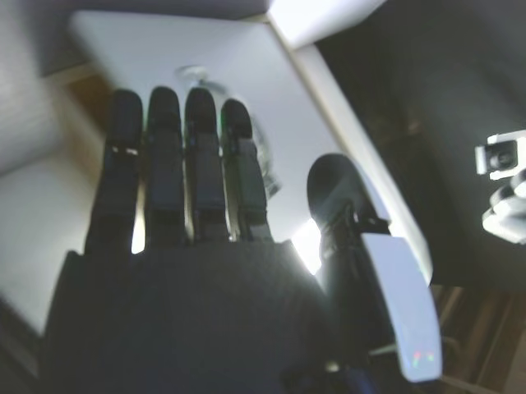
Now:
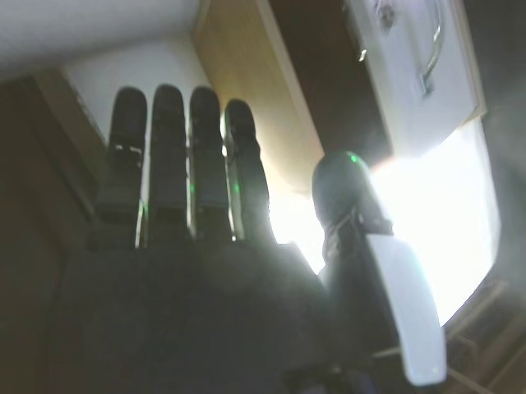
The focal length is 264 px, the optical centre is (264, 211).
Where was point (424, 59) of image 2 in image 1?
[285, 139]
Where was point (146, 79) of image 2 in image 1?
[32, 205]
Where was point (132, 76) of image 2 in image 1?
[17, 206]
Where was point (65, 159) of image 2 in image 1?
out of view
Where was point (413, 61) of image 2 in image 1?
[275, 144]
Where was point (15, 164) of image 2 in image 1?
out of view
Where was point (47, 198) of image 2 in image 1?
out of view
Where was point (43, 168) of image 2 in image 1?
out of view
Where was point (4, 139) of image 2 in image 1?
out of view
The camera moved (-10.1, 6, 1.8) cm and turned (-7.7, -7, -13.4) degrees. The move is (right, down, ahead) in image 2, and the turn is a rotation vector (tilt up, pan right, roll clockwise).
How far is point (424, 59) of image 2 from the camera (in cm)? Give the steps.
In image 1: (285, 139)
Lens distortion: too large to triangulate
Depth by eye ≈ 31.1 cm
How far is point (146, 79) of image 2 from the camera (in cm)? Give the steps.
In image 1: (32, 205)
Lens distortion: too large to triangulate
Depth by eye ≈ 37.0 cm
